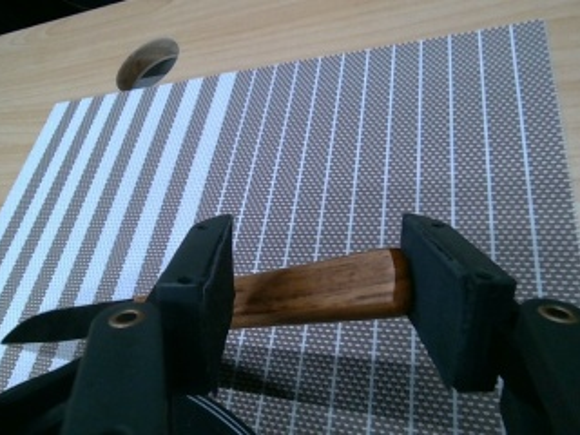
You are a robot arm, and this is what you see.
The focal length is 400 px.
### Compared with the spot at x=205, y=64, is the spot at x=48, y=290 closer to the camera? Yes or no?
Yes.

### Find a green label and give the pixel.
No green label in this image.

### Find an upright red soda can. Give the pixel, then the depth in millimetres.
Not in view.

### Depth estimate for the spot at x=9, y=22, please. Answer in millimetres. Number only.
1325

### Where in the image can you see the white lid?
Not visible.

